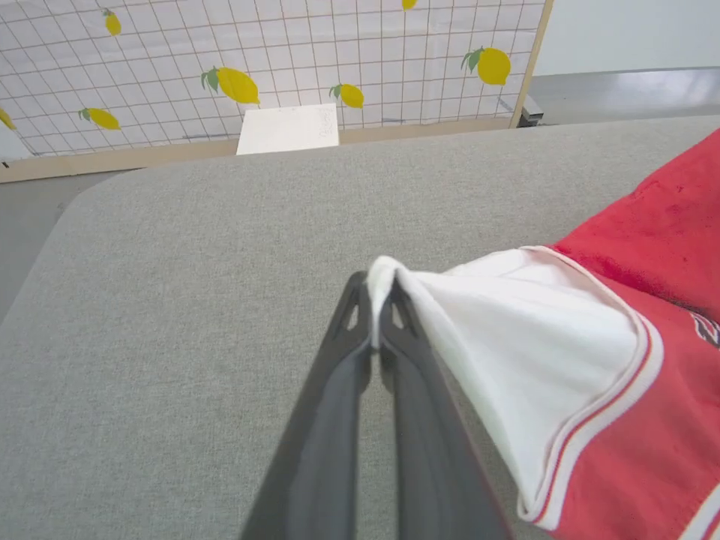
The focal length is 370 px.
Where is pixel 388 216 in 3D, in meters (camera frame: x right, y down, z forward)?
(0.026, -0.050, 0.338)

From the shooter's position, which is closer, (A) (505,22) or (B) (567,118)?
(A) (505,22)

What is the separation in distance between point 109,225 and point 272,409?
10.79 inches

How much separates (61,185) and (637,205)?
127.4cm

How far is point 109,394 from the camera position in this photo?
26.1 centimetres

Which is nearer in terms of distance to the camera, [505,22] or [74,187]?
[505,22]

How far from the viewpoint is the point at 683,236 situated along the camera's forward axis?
21.3cm

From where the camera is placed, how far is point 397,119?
0.929 meters

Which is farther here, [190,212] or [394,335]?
[190,212]

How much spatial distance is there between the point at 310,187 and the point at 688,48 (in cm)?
133.8

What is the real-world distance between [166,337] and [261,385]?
0.091 metres

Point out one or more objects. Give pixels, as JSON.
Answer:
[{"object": "white sleeve", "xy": [519, 346]}]

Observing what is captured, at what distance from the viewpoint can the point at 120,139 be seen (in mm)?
903

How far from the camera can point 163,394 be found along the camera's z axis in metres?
0.258

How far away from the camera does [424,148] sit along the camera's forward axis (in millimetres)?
415

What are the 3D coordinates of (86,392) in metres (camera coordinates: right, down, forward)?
(-0.200, 0.090, 0.264)

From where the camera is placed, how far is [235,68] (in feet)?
2.589

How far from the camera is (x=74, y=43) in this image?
712 mm
